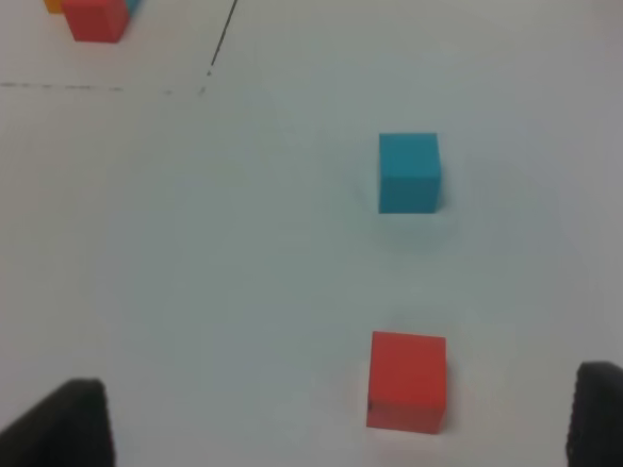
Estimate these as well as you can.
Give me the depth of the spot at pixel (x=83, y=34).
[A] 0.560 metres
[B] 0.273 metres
[A]
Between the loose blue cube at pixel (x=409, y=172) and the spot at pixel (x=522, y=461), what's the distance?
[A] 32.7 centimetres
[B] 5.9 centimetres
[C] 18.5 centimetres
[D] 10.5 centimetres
[C]
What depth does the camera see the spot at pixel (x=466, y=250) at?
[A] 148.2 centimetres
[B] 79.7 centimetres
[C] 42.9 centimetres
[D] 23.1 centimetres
[C]
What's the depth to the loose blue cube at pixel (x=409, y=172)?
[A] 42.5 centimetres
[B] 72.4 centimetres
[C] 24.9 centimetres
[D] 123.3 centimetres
[A]
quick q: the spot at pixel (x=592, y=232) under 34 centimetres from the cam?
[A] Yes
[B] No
[B]
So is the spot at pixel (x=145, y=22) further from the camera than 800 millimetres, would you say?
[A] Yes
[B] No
[B]
